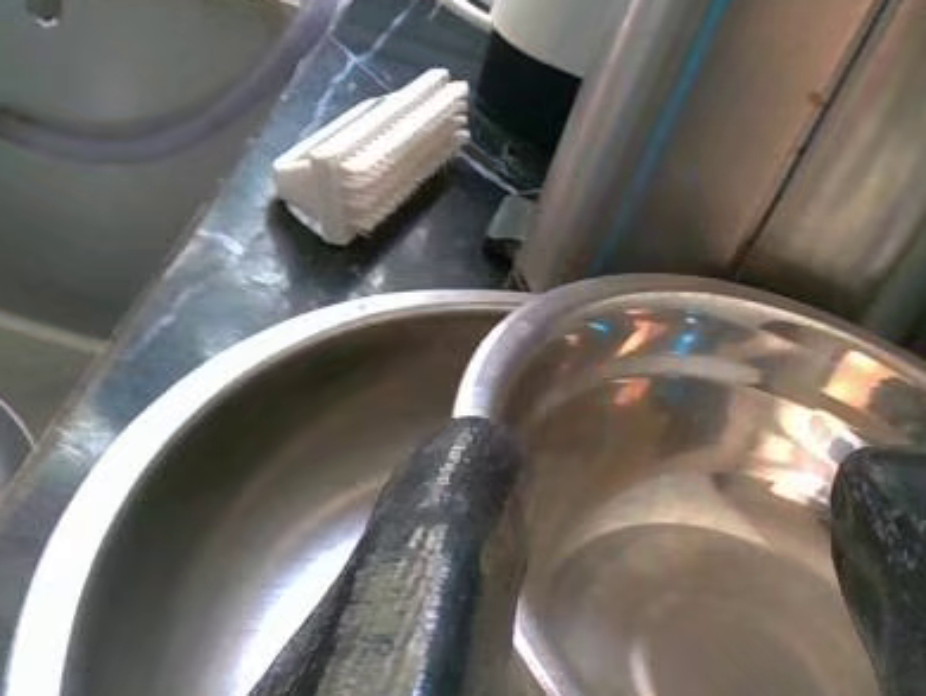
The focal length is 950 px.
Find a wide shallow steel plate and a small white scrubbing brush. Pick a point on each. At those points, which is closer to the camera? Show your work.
Wide shallow steel plate: at (169, 590), depth ≈ 15.0 cm
Small white scrubbing brush: at (373, 153), depth ≈ 26.1 cm
Comparison: 15.0 < 26.1
Closer to the camera: wide shallow steel plate
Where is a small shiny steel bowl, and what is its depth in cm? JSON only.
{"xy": [784, 635], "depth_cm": 19.5}
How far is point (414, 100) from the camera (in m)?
0.29
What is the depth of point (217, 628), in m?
0.16
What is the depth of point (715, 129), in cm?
22.6
